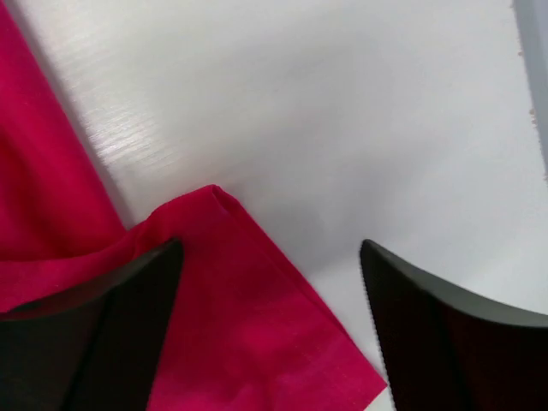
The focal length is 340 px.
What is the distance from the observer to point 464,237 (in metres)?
0.194

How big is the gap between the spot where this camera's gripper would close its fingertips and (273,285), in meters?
0.022

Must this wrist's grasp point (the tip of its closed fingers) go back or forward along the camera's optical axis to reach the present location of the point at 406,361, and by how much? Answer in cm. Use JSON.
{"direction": "back", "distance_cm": 5.0}

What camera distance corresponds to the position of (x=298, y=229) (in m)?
0.165

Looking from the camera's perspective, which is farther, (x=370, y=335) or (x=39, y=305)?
(x=370, y=335)

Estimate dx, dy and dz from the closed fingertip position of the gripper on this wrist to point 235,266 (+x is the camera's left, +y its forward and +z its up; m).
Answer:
(0.015, 0.001, -0.010)

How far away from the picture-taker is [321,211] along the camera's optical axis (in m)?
0.166

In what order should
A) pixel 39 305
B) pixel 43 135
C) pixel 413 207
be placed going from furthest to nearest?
1. pixel 413 207
2. pixel 43 135
3. pixel 39 305

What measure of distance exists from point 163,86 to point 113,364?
10.3 cm

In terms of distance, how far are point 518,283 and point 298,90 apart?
0.188 meters

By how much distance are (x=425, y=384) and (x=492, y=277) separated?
152 mm

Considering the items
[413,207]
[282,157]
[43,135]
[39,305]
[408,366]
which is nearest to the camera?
[39,305]

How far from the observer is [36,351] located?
0.060m

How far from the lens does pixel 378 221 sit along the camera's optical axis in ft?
0.577

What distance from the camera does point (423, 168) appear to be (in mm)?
177

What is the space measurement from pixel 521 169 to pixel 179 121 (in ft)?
0.635

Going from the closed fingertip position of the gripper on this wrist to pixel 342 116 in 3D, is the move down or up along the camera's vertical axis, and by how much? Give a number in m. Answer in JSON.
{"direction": "up", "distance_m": 0.060}

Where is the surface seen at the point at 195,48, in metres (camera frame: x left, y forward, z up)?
(0.033, 0.138, 0.065)

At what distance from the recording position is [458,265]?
0.644ft

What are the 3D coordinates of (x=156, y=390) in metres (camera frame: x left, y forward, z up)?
(0.053, 0.148, -0.082)

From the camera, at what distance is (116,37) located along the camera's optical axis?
0.130 meters

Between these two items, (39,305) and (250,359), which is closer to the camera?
(39,305)

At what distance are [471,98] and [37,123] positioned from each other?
0.200 metres

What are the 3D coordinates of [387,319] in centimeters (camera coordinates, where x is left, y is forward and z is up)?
(-3.9, 11.6, -4.0)

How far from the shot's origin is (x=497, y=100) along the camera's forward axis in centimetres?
18.1

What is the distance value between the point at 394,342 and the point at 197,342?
88mm

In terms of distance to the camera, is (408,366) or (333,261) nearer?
(408,366)
